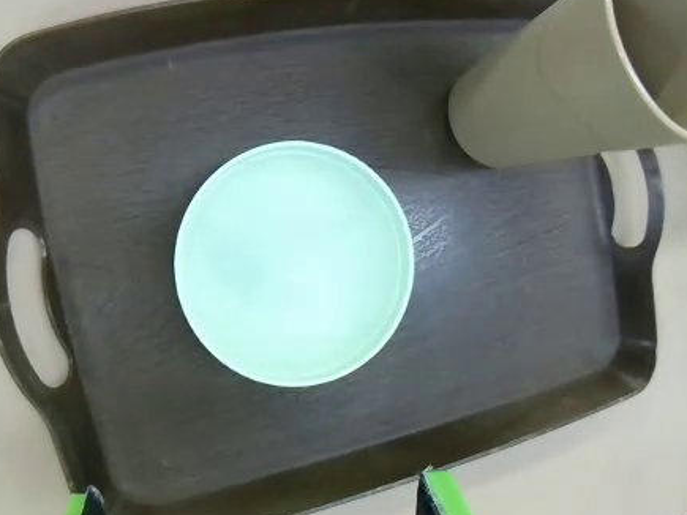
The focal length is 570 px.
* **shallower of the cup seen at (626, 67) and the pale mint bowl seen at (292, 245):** The cup.
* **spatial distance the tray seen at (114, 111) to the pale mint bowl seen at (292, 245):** 125 millimetres.
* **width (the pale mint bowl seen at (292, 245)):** 114 millimetres.
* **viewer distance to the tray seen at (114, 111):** 289 millimetres.
